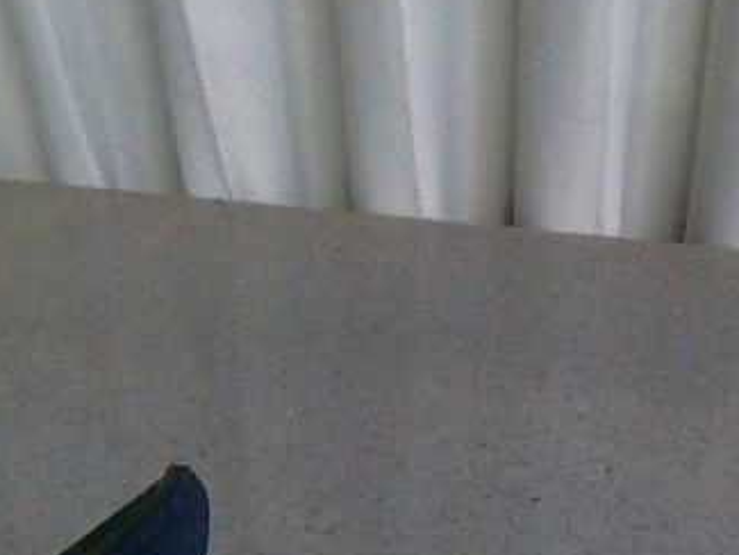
[request] Quick one: depth of the bare table at pixel [439, 433] (inches)?
[reply] roughly 18.9 inches
[request] Quick one: depth of the spot at [292, 440] (inches)?
[reply] roughly 19.0 inches
[request] Quick one: depth of the spot at [619, 399] (inches)?
[reply] roughly 19.6 inches
[request] Quick one: depth of the spot at [710, 98] (inches)?
[reply] roughly 24.3 inches
[request] Quick one: depth of the spot at [137, 130] (inches)?
[reply] roughly 29.8 inches
[request] Quick one: depth of the spot at [492, 481] (inches)?
[reply] roughly 17.5 inches
